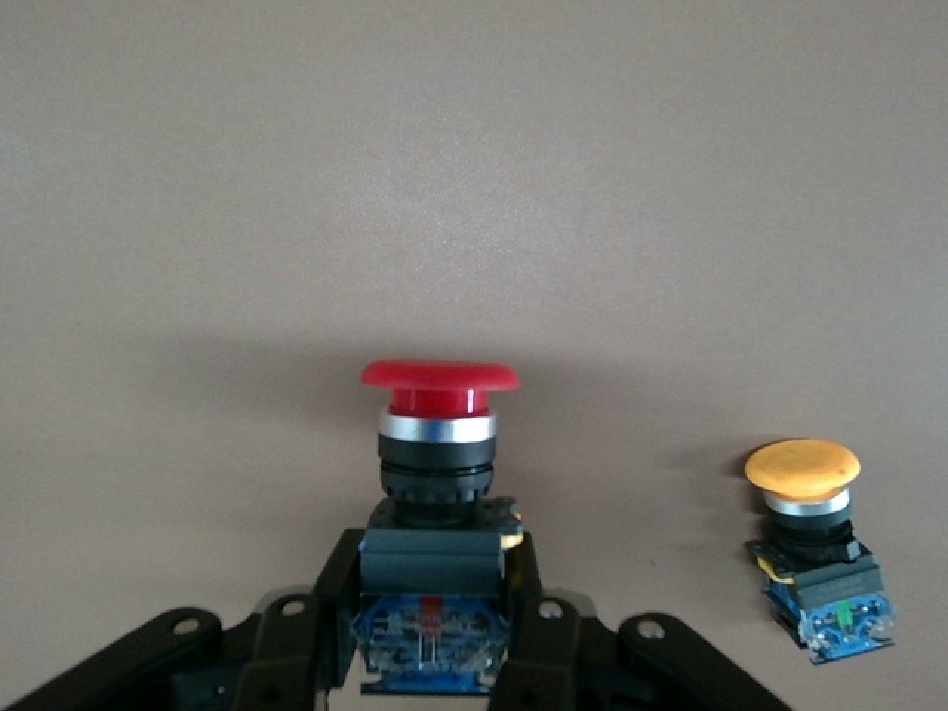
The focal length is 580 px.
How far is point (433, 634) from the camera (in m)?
0.13
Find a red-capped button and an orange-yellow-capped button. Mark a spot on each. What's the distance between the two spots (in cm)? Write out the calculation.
Red-capped button: pixel (430, 388), depth ≈ 14.1 cm
Orange-yellow-capped button: pixel (805, 470), depth ≈ 21.5 cm
Difference in the image plane ≈ 14.0 cm
Depth difference = 21.5 - 14.1 = 7.4 cm
Total distance = √(difference in the image plane² + depth difference²) = √(14.0² + 7.4²) = 15.8 cm
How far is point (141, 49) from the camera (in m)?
0.22
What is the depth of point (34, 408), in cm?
23.4
